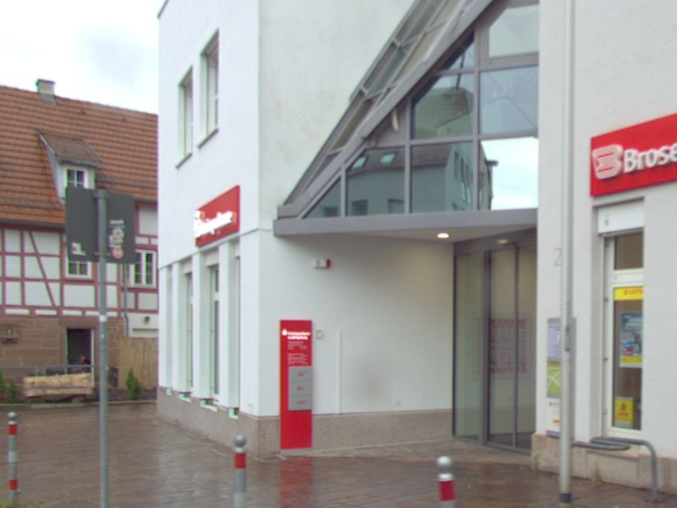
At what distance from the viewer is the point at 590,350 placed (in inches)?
354

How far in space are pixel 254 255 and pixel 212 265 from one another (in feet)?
10.6

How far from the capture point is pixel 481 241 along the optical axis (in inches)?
486

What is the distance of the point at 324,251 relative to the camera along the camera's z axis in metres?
12.1

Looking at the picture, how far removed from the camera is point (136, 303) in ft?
101

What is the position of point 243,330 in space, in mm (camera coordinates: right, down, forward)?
(-1391, 1116, 12525)

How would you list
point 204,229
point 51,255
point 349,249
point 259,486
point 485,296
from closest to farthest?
point 259,486 < point 349,249 < point 485,296 < point 204,229 < point 51,255

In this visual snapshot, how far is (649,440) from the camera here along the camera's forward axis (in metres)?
8.02

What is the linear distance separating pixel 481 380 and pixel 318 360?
9.20 ft

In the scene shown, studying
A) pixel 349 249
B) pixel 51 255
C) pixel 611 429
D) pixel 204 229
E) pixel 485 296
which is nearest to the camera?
pixel 611 429

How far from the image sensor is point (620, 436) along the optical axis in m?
8.75

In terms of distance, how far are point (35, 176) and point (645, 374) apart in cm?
2482

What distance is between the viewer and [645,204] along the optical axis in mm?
8479

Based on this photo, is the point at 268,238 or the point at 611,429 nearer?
the point at 611,429

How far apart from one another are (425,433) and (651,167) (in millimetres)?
5845

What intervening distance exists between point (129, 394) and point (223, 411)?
11144mm

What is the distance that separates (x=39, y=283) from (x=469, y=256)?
19.1 metres

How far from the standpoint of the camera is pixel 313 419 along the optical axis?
11824 millimetres

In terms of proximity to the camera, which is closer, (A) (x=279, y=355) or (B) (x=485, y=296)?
(A) (x=279, y=355)

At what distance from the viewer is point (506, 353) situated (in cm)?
1321

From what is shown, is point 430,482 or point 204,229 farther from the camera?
point 204,229

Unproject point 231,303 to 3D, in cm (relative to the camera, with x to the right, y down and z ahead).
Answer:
(-167, 79, 1338)

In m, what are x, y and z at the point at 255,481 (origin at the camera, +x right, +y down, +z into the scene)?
(-1.18, 3.13, 11.68)
